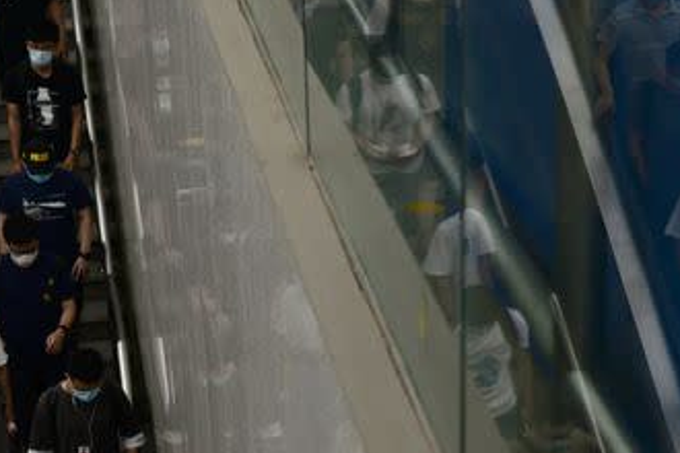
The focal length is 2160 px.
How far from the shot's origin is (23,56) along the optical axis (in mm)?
11524

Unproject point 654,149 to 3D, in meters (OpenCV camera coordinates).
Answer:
(0.28, -0.07, 1.98)

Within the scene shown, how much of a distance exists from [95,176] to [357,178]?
7752 millimetres

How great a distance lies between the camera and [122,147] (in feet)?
35.8

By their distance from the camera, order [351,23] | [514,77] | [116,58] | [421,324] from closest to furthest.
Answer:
1. [514,77]
2. [421,324]
3. [351,23]
4. [116,58]

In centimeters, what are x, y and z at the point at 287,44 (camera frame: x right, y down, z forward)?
(-12, -40, 478)

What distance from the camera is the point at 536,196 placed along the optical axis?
8.30 feet

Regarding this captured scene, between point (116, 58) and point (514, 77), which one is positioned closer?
point (514, 77)

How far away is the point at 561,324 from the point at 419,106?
1.02 metres

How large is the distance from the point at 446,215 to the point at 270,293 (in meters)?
1.54

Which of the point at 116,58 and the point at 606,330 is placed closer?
the point at 606,330

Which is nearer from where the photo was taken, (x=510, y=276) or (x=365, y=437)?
(x=510, y=276)

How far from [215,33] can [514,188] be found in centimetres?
307

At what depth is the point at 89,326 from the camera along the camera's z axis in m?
11.1

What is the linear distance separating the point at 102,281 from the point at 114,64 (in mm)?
1253

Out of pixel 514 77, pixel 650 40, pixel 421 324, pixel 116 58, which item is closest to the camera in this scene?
pixel 650 40

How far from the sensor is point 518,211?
8.65 feet

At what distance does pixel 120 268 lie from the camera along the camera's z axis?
38.7 ft

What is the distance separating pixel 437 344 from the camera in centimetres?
317

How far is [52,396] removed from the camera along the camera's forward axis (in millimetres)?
9002

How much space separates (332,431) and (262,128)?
3.83 ft

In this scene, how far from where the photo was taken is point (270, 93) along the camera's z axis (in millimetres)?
4956

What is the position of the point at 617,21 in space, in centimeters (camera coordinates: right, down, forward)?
(27, -20, 213)
